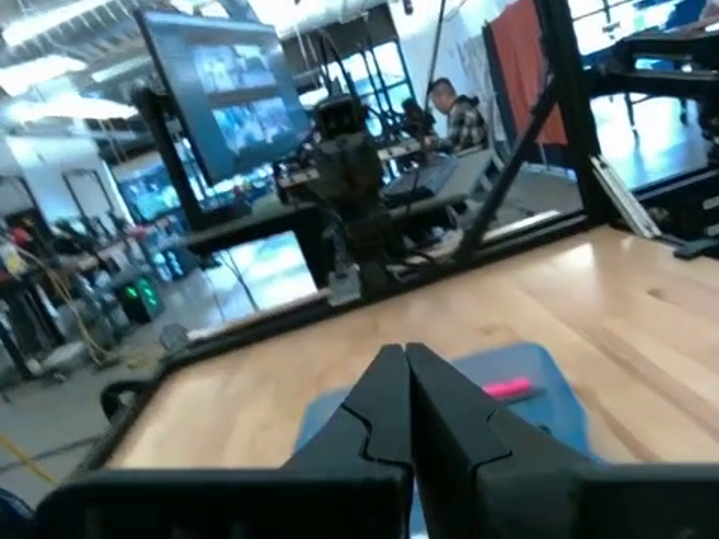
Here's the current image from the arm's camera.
Would you say the surface at (192, 161) or the surface at (77, 136) is farther from the camera?
The surface at (77, 136).
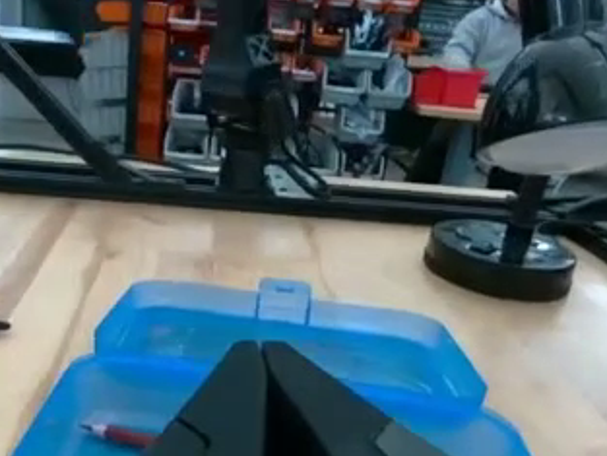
Would you say the surface at (439, 162) or the surface at (57, 198) is farther from the camera?
The surface at (439, 162).
